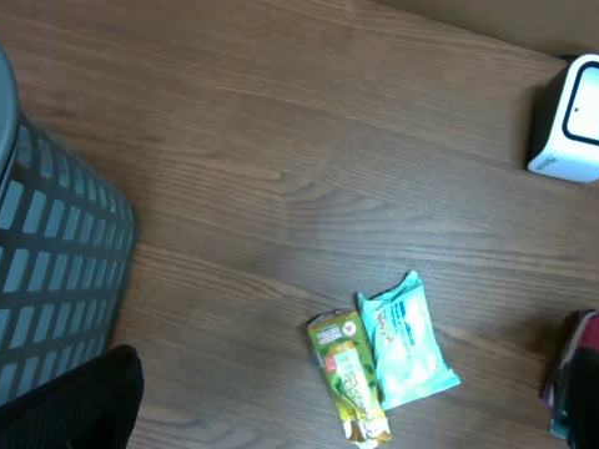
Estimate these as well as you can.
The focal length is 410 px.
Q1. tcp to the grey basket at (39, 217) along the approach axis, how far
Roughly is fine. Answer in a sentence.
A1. Projected onto the approach axis, the distance from the fingertips to the grey basket comes to 154 mm.

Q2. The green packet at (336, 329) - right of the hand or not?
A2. no

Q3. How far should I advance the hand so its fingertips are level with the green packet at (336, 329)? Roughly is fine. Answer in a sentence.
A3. Ignoring sideways offset, the green packet at (336, 329) is ahead of the fingertips along the tool axis by 256 mm.

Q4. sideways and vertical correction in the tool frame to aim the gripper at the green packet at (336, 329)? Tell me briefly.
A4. Move 12 mm left and 206 mm down.

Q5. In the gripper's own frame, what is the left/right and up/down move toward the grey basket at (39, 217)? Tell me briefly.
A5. The gripper should go 191 mm left and 32 mm down.

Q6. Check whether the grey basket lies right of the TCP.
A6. no

